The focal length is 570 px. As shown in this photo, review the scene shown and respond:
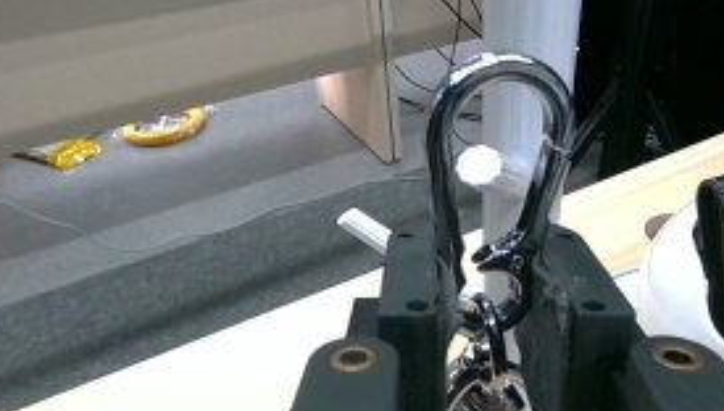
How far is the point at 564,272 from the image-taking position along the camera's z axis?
3.40 inches

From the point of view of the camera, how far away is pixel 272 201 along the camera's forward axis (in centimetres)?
168.0

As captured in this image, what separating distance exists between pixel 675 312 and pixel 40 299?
4.975 feet

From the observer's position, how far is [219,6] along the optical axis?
4.441 ft

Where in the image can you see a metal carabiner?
(496, 159)

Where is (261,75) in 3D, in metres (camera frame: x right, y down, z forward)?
(-0.241, -0.321, 1.467)

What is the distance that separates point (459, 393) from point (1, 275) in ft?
5.629

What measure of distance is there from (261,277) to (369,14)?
27.91 inches

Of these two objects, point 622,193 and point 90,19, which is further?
point 90,19

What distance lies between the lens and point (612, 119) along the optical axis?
4.361 ft

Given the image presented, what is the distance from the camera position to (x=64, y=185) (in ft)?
6.171

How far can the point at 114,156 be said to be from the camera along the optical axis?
2011 millimetres

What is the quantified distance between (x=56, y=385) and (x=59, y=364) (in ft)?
0.185

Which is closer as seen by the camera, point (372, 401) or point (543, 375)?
point (372, 401)

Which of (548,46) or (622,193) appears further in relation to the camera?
(622,193)

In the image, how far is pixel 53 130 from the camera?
1.369 m

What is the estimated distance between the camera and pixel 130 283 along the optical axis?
4.759ft

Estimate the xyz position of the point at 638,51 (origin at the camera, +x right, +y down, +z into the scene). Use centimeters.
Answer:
(61.3, -34.3, 121.1)
